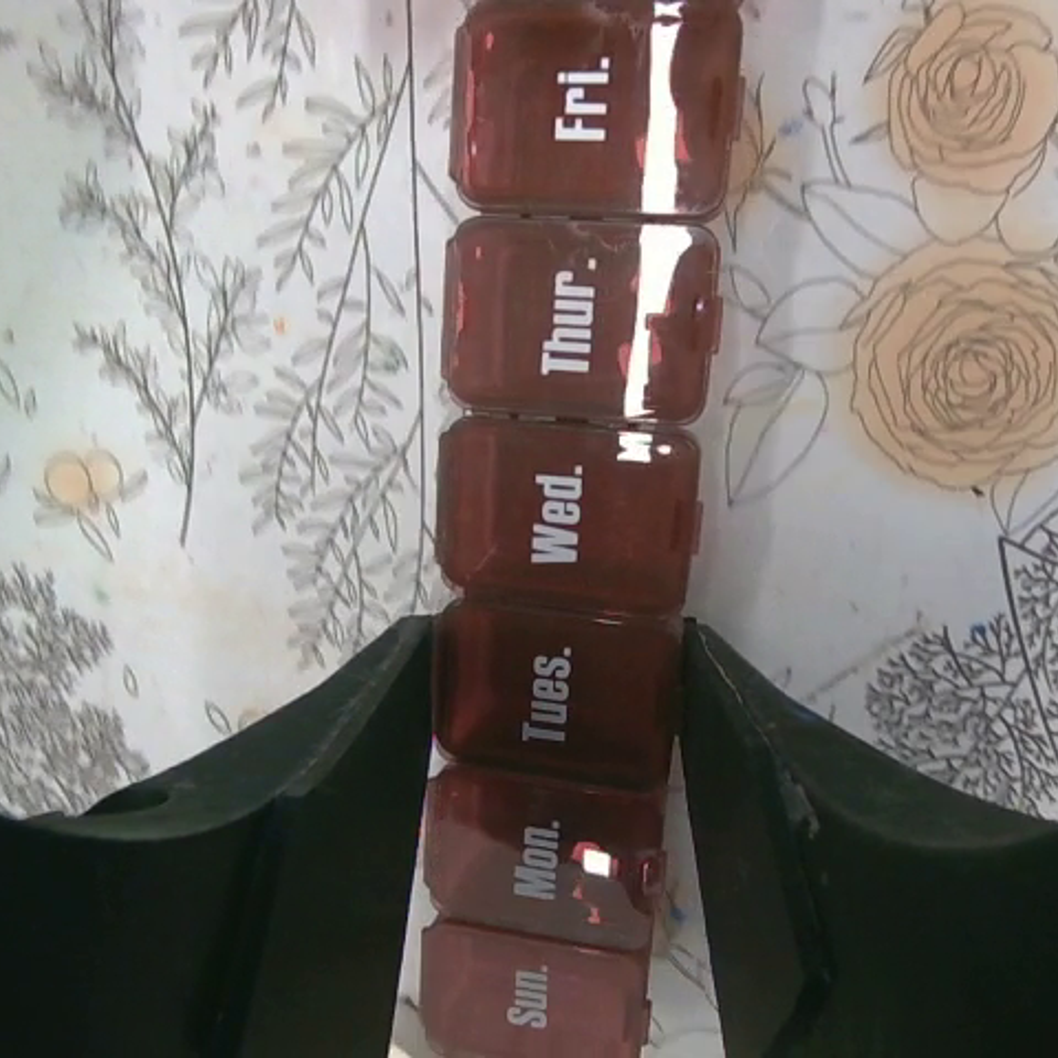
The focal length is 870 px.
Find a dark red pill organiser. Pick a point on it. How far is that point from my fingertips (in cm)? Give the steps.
Where the fingertips would meet: pixel (556, 641), depth ≈ 14.9 cm
Dark red pill organiser: pixel (501, 992), depth ≈ 14.0 cm
Forward = object depth - fingertip depth = 14.0 - 14.9 = -0.9 cm
Right of the fingertips ≈ -0.9 cm
Down from the fingertips ≈ 5.6 cm
Straight-line distance = sqrt(forward^2 + right^2 + down^2) = sqrt((-0.9)^2 + (-0.9)^2 + 5.6^2) = 5.7 cm
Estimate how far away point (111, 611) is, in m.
0.169
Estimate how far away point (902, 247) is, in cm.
13.7
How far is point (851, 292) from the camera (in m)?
0.140
